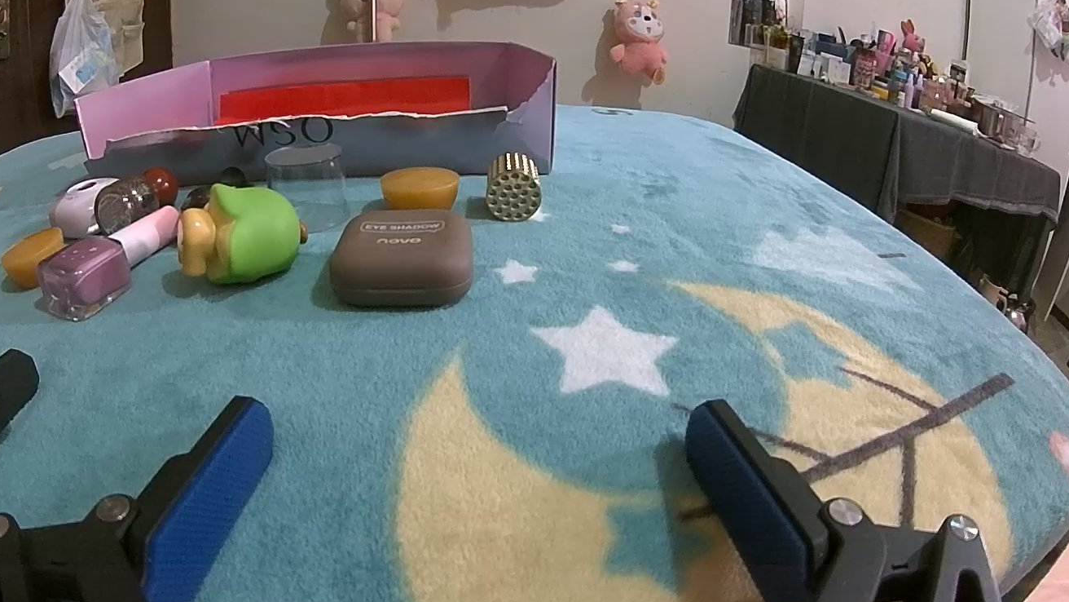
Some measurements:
Horizontal move in the image needed to bring the brown eye-shadow case at pixel (406, 258) to the box at pixel (162, 117): left.
the on-screen vertical direction for getting the brown eye-shadow case at pixel (406, 258) to the box at pixel (162, 117) is up
the depth move for the box at pixel (162, 117) to reach the brown eye-shadow case at pixel (406, 258), relative to the camera, is closer
